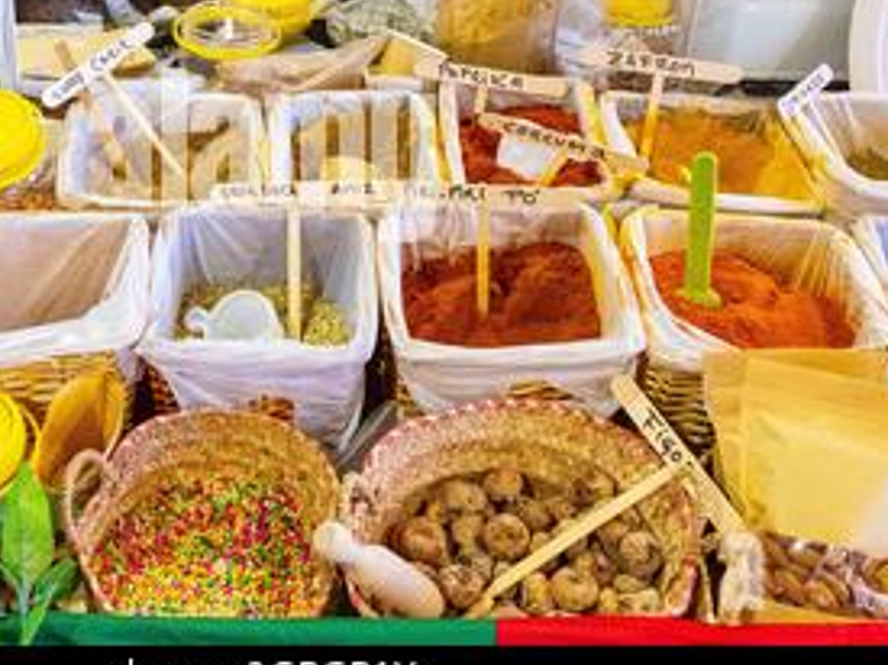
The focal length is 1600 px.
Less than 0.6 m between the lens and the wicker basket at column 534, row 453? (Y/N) N
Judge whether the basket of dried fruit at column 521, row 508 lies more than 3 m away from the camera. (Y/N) N
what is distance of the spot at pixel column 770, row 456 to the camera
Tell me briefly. Its depth is about 1.26 m.
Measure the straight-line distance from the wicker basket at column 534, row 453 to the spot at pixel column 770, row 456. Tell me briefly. My estimate is 0.20 m.
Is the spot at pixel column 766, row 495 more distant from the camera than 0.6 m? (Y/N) Y
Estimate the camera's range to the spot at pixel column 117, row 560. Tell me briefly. Roughly 1.32 m.
